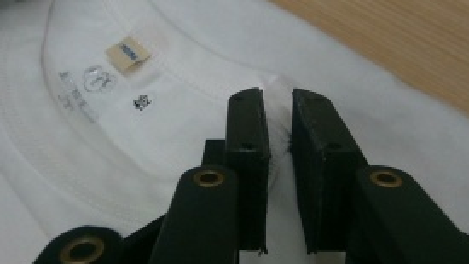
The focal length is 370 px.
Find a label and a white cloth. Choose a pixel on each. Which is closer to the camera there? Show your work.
Label: at (127, 53), depth ≈ 13.6 cm
White cloth: at (91, 159), depth ≈ 10.4 cm
Comparison: 10.4 < 13.6
Closer to the camera: white cloth
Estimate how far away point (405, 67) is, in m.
0.144
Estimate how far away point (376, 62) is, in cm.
14.2
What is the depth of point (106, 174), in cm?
10.0
